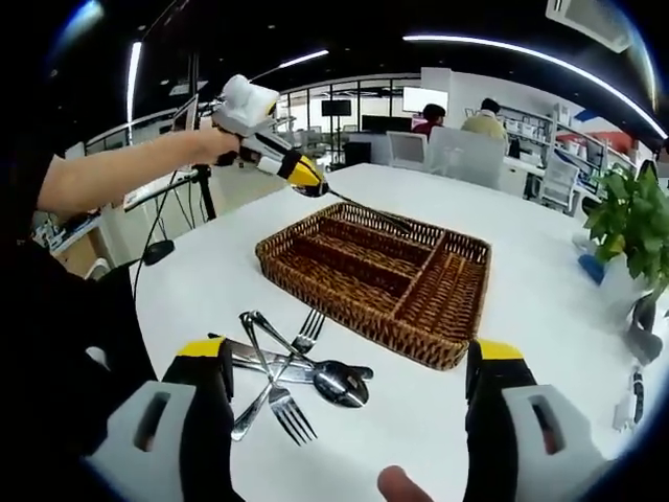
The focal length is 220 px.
Prompt: What is the distance between the brown wicker tray seen at x=315, y=293 and the thin dark utensil seen at x=369, y=211, measured point to point (centimetres)? Return JSON.
Response: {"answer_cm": 25.0}

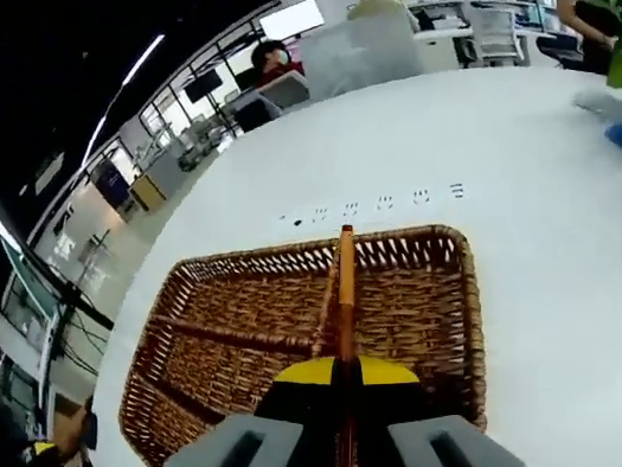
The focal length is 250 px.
Prompt: What is the distance between the spot at pixel x=525, y=82 and the spot at pixel x=461, y=87, measured point to point (centimetres)? Return JSON.
Response: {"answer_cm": 19.4}

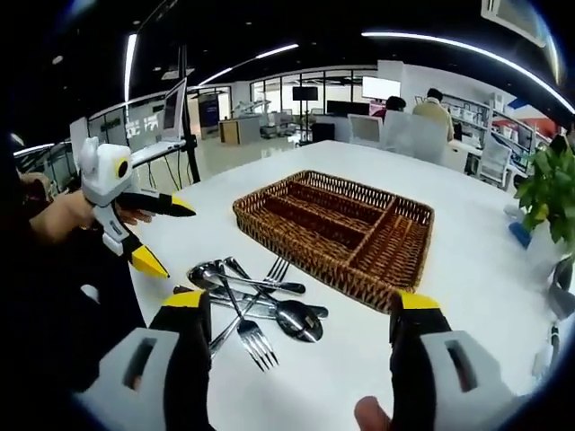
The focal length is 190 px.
Prompt: What is the distance between the spot at pixel x=444, y=280 and the brown wicker basket seen at x=296, y=252, measured point to point (centimetres)? Return JSON.
Response: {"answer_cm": 26.3}

